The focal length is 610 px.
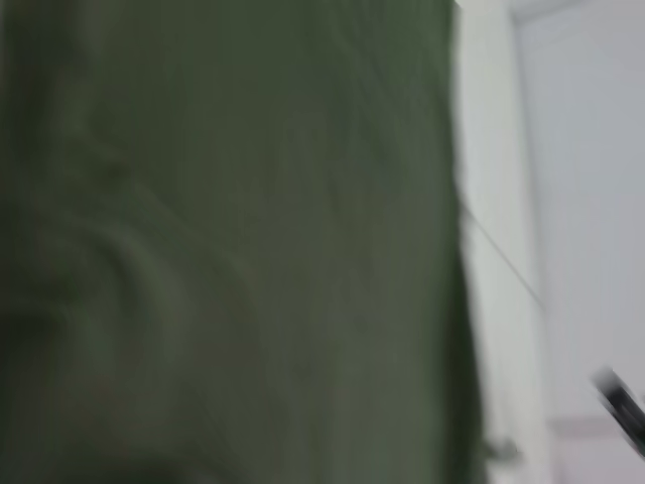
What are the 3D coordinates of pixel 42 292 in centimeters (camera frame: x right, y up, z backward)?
(-8.3, -1.4, -18.8)

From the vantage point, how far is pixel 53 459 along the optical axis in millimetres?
180

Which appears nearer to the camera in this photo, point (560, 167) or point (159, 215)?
point (159, 215)

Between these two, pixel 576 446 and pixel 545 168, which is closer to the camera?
pixel 576 446

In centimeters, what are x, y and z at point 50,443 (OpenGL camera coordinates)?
(-7.7, -5.7, -18.0)

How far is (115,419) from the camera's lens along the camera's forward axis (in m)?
0.203

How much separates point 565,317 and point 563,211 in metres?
0.167

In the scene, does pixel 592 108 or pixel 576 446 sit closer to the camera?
pixel 576 446

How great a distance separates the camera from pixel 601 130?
3.181 ft

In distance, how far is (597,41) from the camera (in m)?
1.019

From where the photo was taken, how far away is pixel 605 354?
860 mm

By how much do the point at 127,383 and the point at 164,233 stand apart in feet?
0.204

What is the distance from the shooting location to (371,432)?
0.383m

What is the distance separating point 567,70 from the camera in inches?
40.50

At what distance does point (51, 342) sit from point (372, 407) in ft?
0.805

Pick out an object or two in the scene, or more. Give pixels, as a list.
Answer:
- fabric (232, 252)

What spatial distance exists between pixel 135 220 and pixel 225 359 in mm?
73

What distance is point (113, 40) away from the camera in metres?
0.240
